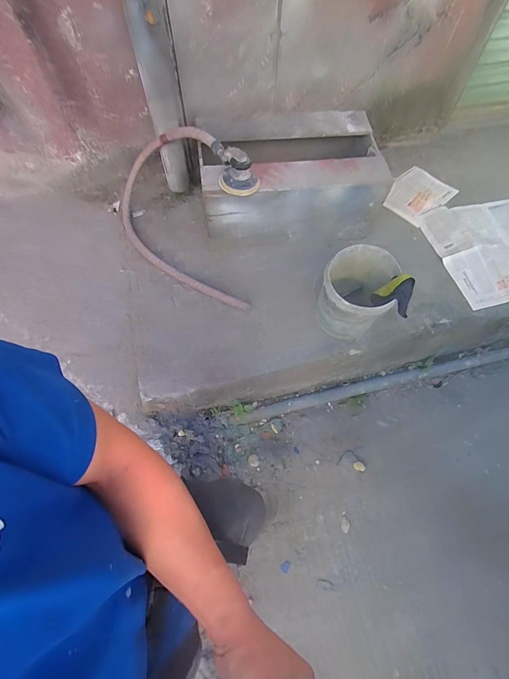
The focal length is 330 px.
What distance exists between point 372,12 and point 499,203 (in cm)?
102.4

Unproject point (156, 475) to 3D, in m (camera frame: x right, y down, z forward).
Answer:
(-0.107, 0.148, 0.356)

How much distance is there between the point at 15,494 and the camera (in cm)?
20.5

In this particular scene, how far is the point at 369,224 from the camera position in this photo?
140.9 cm

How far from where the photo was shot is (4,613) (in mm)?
179

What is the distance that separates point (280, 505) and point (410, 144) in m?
1.989

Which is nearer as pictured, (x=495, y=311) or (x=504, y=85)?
(x=495, y=311)

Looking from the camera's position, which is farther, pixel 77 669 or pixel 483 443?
pixel 483 443

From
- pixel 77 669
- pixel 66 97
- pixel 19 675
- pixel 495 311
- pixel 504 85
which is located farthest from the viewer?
pixel 504 85

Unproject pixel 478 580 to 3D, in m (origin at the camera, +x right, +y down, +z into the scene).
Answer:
(0.831, 0.893, 1.207)

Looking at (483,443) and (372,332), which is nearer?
(372,332)

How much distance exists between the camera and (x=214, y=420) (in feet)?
4.520

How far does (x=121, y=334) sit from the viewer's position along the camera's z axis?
1.270 meters

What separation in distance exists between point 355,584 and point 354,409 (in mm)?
658

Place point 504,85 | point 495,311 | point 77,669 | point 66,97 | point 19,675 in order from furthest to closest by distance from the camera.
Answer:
1. point 504,85
2. point 495,311
3. point 66,97
4. point 77,669
5. point 19,675

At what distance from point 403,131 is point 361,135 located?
0.652 metres

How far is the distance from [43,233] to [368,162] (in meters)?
1.377

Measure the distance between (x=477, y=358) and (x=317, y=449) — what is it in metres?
0.908

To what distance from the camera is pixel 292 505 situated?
4.309 ft

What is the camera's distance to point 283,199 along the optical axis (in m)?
1.237

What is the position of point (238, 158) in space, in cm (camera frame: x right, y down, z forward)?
(-5.6, -61.0, 109.8)

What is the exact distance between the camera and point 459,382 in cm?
155.8

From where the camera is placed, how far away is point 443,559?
4.091 feet
